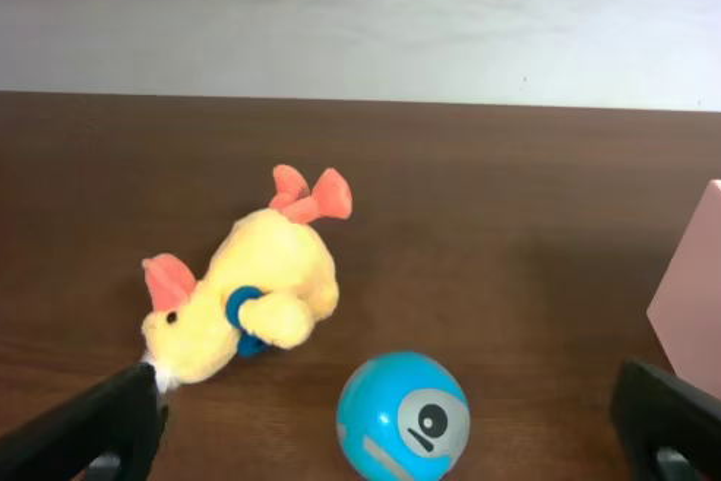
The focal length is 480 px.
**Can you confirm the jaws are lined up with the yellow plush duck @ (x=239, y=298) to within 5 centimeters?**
No

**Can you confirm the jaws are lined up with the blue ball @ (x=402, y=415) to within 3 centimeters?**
No

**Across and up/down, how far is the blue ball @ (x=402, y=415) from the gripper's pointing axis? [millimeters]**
Move 5 millimeters right and 80 millimeters down.

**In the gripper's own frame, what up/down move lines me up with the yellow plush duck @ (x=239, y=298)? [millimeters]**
It's 74 millimeters down in the gripper's frame.

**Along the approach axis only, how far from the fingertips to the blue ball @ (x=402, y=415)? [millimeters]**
The blue ball @ (x=402, y=415) is 63 millimeters ahead.

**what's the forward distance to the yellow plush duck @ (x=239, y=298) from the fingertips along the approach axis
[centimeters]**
13.3 centimeters in the pointing direction.

